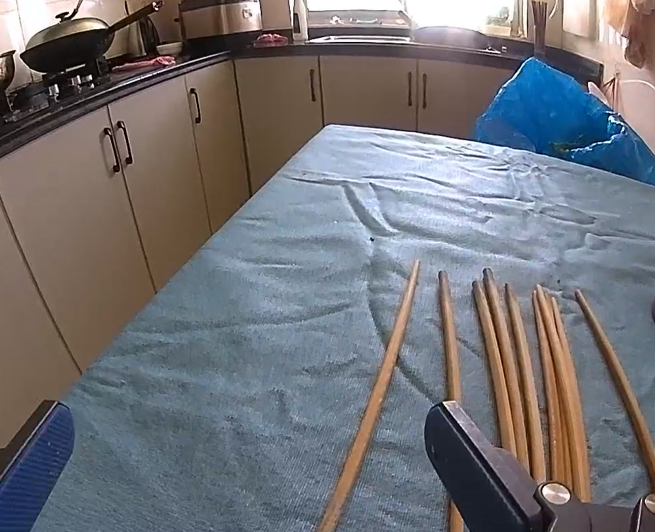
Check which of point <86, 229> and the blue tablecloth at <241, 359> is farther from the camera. point <86, 229>
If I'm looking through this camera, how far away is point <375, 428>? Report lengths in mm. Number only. 208
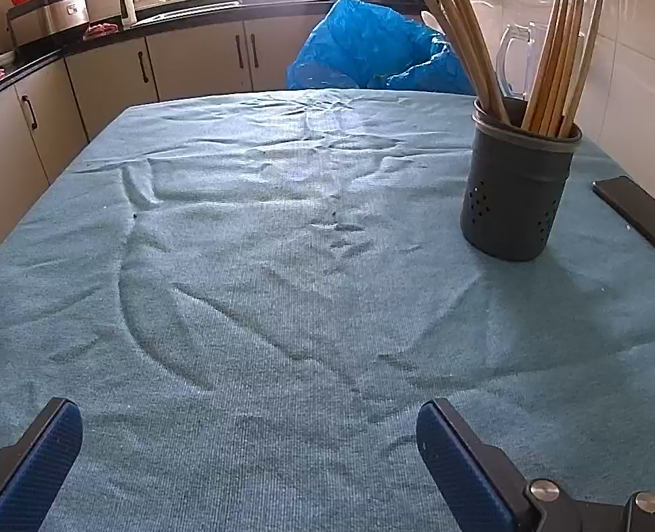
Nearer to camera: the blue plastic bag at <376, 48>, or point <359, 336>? point <359, 336>
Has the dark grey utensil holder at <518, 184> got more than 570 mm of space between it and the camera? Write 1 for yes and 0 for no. 0
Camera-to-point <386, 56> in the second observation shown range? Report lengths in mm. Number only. 811
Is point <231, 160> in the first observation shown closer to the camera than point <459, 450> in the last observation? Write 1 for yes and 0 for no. 0
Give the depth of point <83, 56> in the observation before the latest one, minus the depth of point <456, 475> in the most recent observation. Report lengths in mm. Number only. 901
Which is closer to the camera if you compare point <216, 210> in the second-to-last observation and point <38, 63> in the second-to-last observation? point <38, 63> in the second-to-last observation
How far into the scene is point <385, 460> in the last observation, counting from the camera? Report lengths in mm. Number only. 176
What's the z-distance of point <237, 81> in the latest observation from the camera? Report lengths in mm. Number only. 1419
